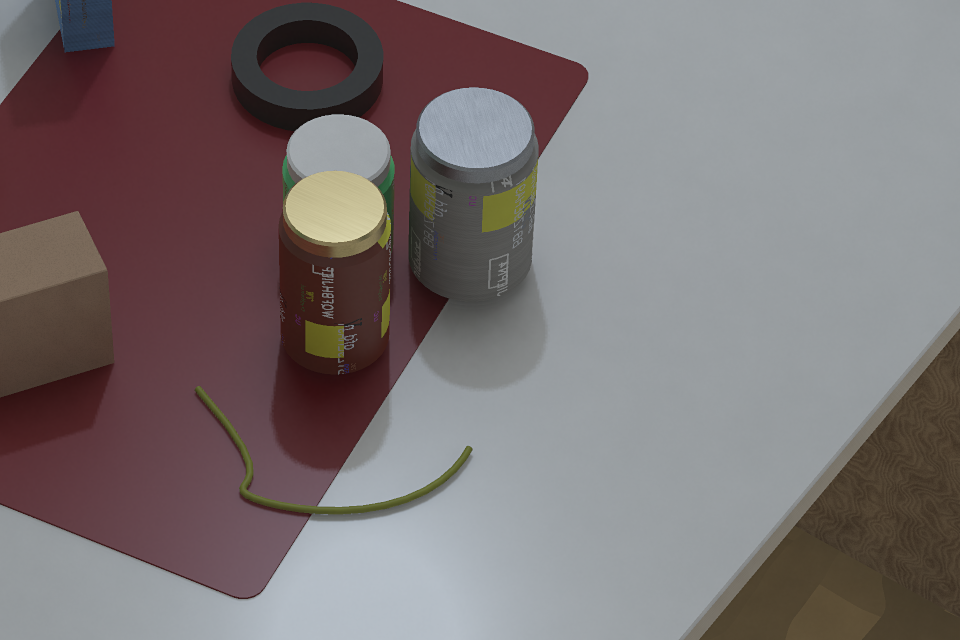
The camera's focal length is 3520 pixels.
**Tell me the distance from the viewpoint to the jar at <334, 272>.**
7.8 feet.

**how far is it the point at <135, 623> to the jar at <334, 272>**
0.9 feet.

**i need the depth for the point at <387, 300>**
8.0 feet.

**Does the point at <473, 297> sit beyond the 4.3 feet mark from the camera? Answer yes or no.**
Yes.

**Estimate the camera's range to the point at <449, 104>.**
8.0 feet.

